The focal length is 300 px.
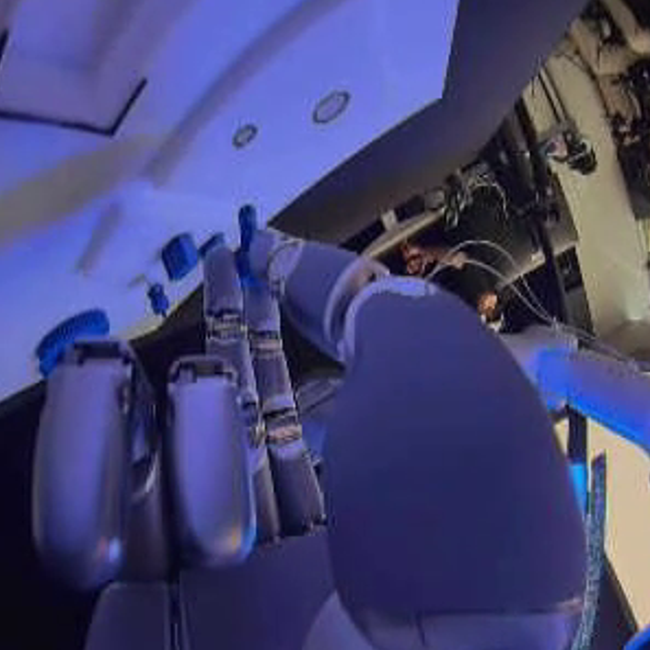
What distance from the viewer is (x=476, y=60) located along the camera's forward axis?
177 millimetres

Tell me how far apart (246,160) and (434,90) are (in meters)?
0.159

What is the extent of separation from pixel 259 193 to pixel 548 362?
1.678ft

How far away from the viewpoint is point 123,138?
0.291 feet

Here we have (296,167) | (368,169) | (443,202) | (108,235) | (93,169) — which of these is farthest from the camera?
(443,202)

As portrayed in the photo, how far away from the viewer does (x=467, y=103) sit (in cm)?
26.0

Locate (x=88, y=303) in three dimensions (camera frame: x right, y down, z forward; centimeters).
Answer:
(-16.9, -1.6, 17.1)

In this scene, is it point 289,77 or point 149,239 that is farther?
point 149,239

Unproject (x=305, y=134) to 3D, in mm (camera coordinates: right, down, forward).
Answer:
(-12, -92, 165)

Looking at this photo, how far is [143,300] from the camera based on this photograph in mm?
239

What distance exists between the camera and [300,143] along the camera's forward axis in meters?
0.172

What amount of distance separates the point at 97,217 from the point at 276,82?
9.6 centimetres

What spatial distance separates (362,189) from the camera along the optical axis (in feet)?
1.244

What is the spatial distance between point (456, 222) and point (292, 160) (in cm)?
139.1

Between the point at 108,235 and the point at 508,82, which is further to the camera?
the point at 508,82

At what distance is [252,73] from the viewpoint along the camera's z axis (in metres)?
0.100

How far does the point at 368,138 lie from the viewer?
0.756 feet

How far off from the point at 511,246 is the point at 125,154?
1640 millimetres

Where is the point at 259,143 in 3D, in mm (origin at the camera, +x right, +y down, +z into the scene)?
(-35, -78, 146)

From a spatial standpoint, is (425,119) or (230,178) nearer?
(230,178)

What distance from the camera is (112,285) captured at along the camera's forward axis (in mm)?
176

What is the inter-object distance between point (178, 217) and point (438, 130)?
289 mm

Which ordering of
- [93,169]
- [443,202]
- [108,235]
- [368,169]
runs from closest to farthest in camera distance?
[93,169] < [108,235] < [368,169] < [443,202]
